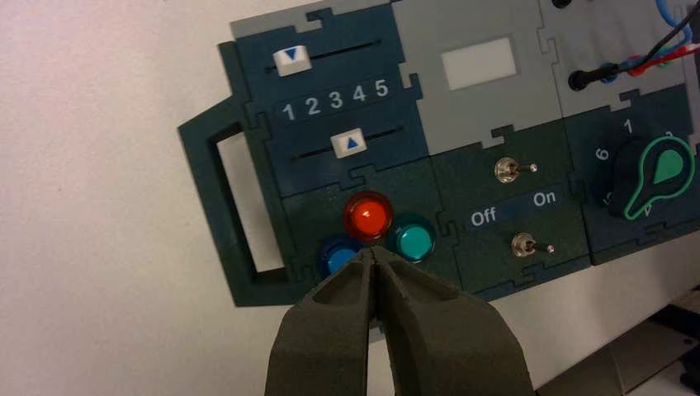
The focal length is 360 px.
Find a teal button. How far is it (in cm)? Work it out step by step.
Position in the image: (412, 241)
Edges: (400, 235), (431, 250)
Size in pixels = √((431 - 400)² + (250 - 235)²) = 34 px
Actual size ≈ 2.3 cm
Distance from the camera = focal length · actual size / size in pixels = 360 · 2.3 / 34 = 24.4 cm
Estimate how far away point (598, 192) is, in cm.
25.1
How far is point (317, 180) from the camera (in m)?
0.223
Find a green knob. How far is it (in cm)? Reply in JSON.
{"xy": [656, 177], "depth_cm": 23.3}
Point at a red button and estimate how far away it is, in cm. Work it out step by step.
Position in the image: (369, 217)
Edges: (350, 234), (386, 198)
Size in pixels = √((386 - 350)² + (234 - 198)²) = 51 px
Actual size ≈ 3.2 cm
Distance from the camera = focal length · actual size / size in pixels = 360 · 3.2 / 51 = 22.6 cm
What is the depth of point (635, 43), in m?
0.245
